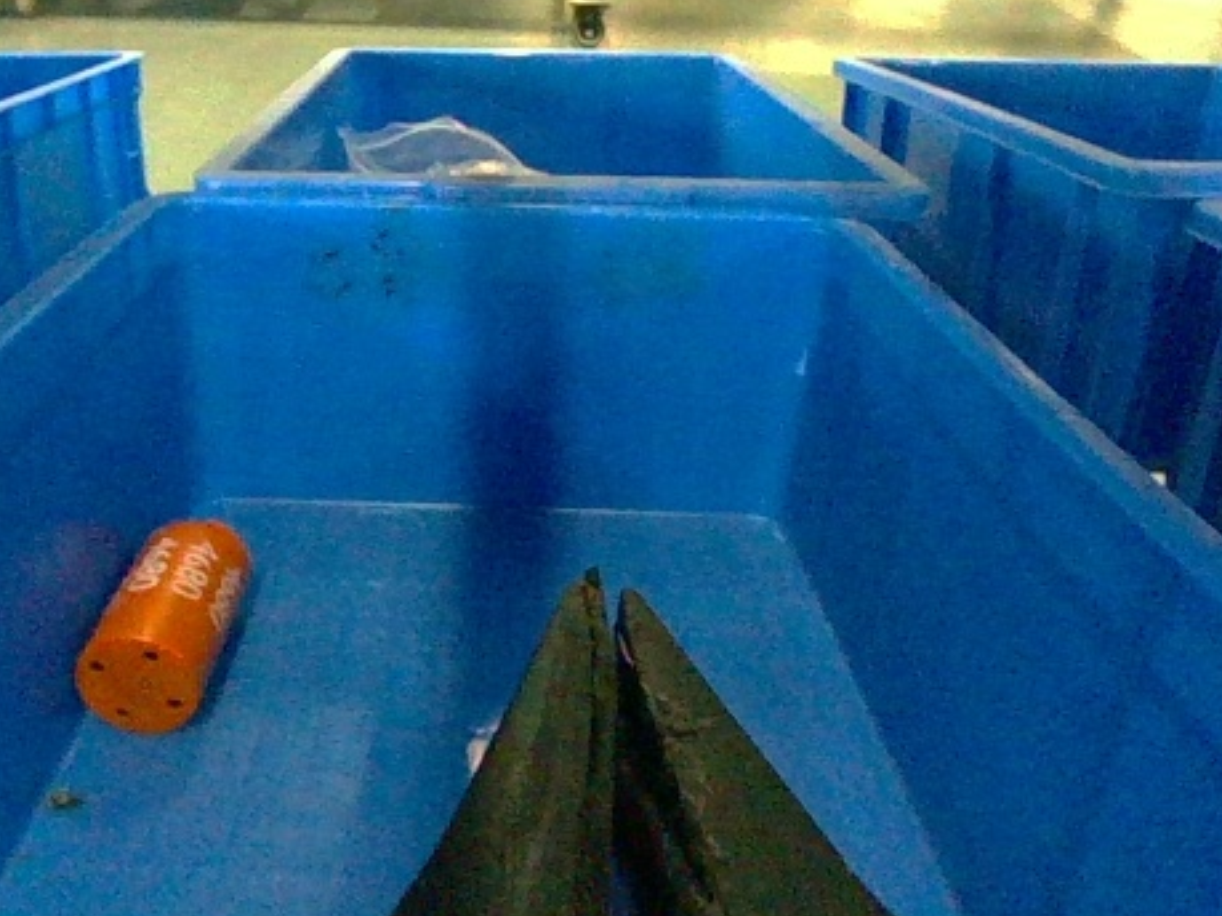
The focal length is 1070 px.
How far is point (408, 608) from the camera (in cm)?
46.1
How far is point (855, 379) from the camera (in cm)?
43.6
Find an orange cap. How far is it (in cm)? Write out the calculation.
Position in the image: (163, 619)
Edge pixels: (117, 729), (219, 524)
Apparent size = √((219 − 117)² + (729 − 524)²) = 229 px
True size ≈ 8.7 cm
Depth = focal length × true size / apparent size = 1070 × 8.7 / 229 = 40.7 cm
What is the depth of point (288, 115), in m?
0.663
